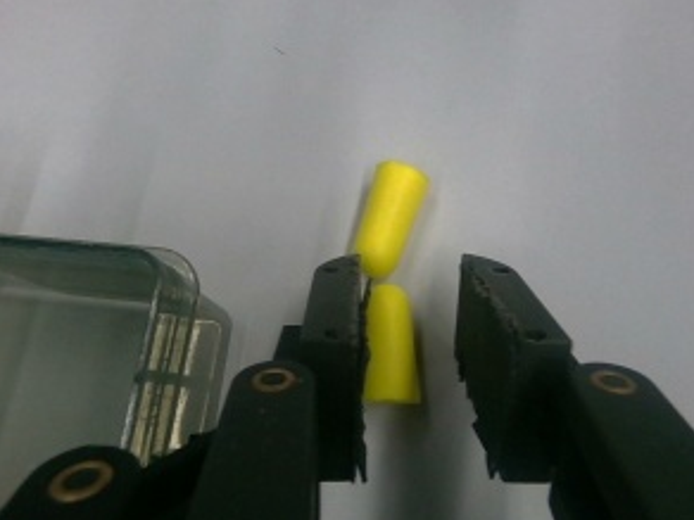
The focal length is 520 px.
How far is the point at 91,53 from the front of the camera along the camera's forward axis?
14.2 cm

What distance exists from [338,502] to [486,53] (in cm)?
11.3

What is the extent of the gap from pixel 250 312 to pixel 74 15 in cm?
10.0

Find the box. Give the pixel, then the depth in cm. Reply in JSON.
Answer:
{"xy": [15, 364], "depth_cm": 11.7}

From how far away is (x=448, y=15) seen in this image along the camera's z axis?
13.6 cm

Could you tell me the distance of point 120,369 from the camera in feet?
0.378

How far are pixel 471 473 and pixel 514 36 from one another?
0.108 metres

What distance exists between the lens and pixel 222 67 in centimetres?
13.7

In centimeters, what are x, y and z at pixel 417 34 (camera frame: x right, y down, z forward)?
(1.9, -5.9, 13.5)

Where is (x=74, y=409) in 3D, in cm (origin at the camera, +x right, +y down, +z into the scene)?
(-5.9, 3.3, 11.4)

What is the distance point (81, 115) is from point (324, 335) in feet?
0.340

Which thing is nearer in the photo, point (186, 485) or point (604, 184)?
point (186, 485)

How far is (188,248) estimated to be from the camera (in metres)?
0.124

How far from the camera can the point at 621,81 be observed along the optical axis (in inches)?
5.00

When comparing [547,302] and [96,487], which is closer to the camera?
[96,487]

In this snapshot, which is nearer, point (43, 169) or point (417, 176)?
point (417, 176)

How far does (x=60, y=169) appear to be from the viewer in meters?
0.133

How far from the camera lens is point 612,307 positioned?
0.112m
